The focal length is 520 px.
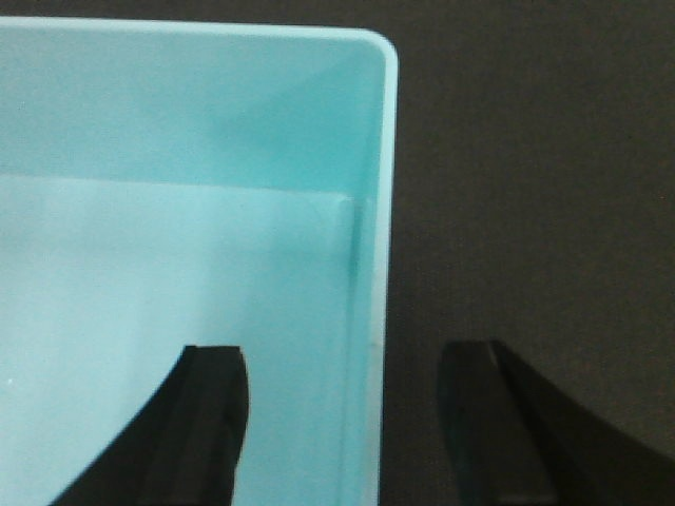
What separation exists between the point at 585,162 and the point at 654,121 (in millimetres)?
48

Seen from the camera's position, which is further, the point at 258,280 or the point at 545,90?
the point at 545,90

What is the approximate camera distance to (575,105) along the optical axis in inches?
11.61

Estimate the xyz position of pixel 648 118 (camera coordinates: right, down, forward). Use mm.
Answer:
(170, -64, 290)

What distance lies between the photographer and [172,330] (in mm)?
242

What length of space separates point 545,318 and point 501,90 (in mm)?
134

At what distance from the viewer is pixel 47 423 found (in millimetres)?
231

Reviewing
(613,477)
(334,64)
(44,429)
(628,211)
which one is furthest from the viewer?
(628,211)

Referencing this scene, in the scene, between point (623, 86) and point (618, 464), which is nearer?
point (618, 464)

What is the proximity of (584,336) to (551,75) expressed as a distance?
152 millimetres

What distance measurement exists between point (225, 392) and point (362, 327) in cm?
8.8

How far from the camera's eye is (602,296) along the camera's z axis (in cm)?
25.0

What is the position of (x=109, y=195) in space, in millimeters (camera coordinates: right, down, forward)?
(-115, -21, 267)

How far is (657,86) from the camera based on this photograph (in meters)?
0.30

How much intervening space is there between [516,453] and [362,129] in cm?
15.8

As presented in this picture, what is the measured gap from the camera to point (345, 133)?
0.22 meters

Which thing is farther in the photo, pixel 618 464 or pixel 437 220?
pixel 437 220

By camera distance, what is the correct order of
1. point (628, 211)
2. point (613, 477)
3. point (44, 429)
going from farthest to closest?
1. point (628, 211)
2. point (44, 429)
3. point (613, 477)

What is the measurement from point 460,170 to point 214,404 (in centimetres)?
22.0

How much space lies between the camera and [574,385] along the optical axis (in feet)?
0.77

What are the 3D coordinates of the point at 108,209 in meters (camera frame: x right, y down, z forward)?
(-0.114, -0.014, 0.265)

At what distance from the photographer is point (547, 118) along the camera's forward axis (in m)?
0.29

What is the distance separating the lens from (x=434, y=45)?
318mm
